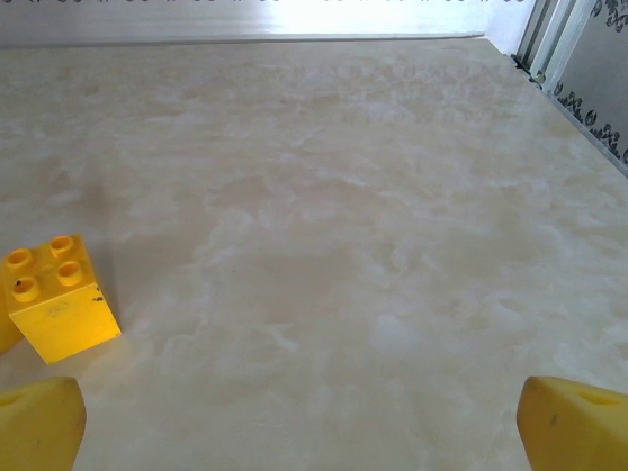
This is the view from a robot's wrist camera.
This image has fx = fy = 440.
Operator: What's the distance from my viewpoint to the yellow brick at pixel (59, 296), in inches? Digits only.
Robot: 6.4
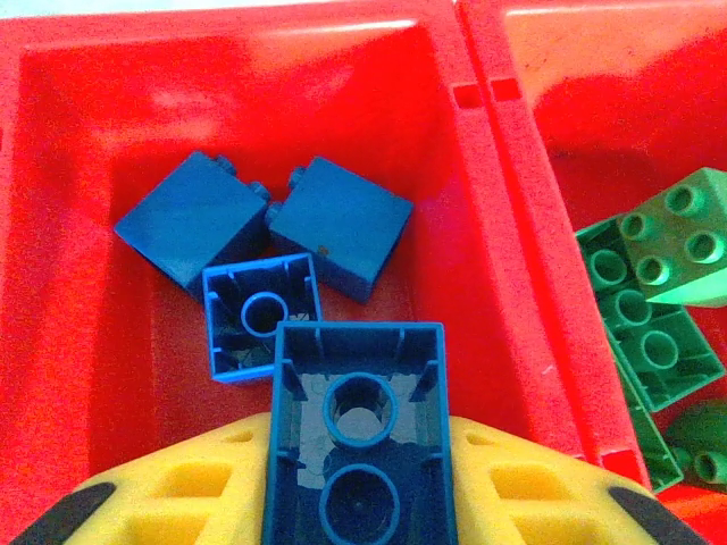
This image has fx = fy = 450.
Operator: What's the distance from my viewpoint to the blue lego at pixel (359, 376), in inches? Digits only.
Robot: 3.2
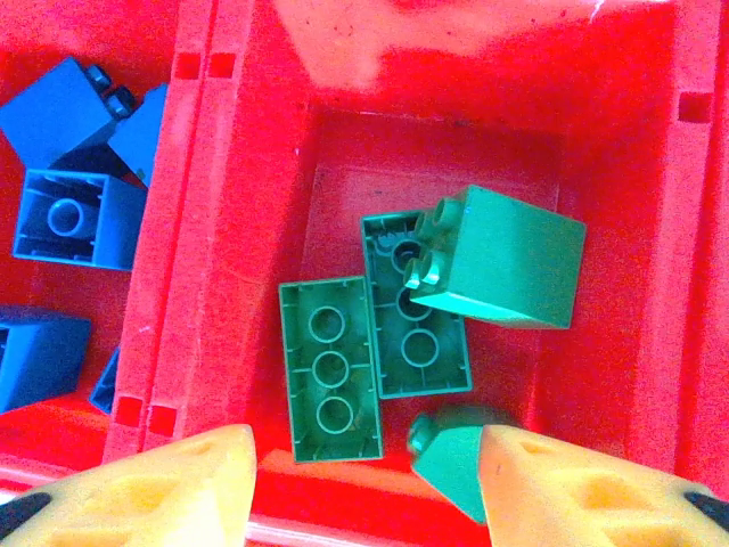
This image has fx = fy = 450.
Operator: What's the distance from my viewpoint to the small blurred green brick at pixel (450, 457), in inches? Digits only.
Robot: 5.6
